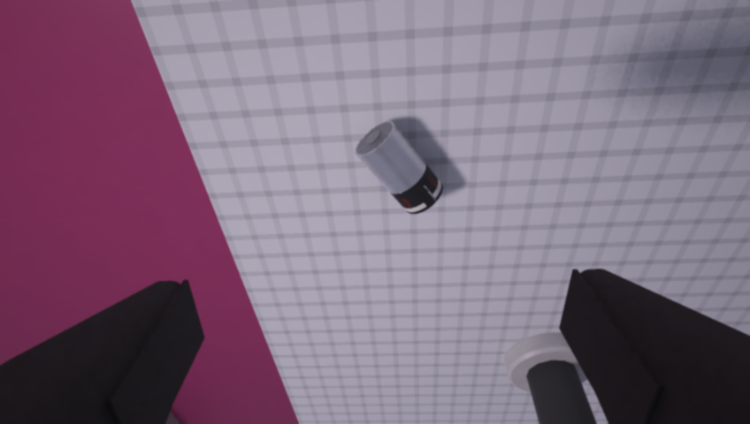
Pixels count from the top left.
Tell me whether the surface at <189, 73> is above or below the gripper axis in the wrist view, and how far. Give it in millimeters. -> 13 millimetres up
Tell me whether the surface at <332, 308> is above or below the gripper axis in the wrist view, and how far. Give it in millimeters. -> 221 millimetres down
Tell me whether the surface at <216, 92> is above or below the gripper axis in the wrist view, and how far. Give it in millimeters. -> 1 millimetre up
Would a 110 millimetres advance of the TCP along its approach vector fall short of the surface at <216, 92>? -> yes
How far across, left or right, is the battery from the jaws, in millimeters? -> 16 millimetres to the right
Which direction, left or right, aligns the end effector with the surface at <332, 308>? -> left
Along the approach direction, how far is the battery past the fingertips, in millimeters? -> 187 millimetres
